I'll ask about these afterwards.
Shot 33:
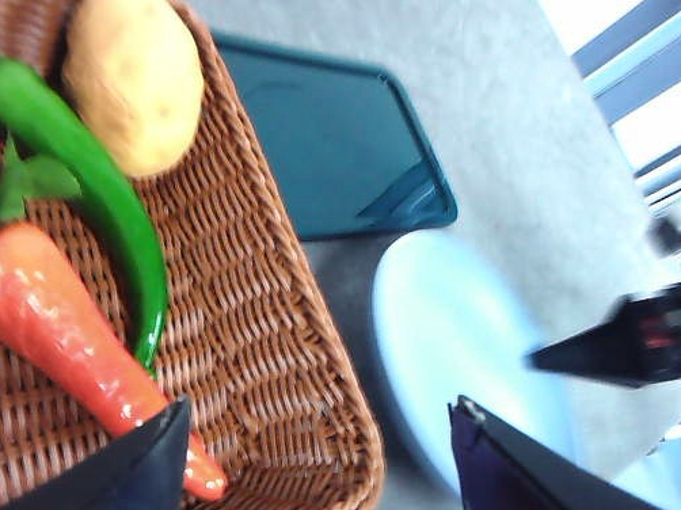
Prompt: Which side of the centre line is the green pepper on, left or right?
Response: Left

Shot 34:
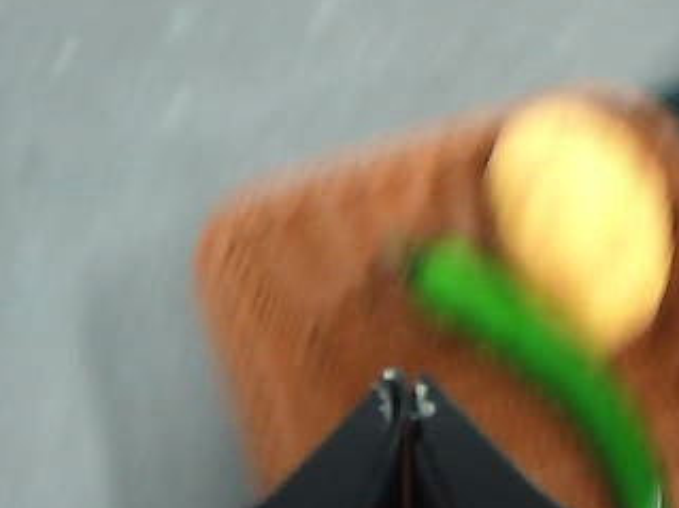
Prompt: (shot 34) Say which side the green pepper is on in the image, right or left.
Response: Right

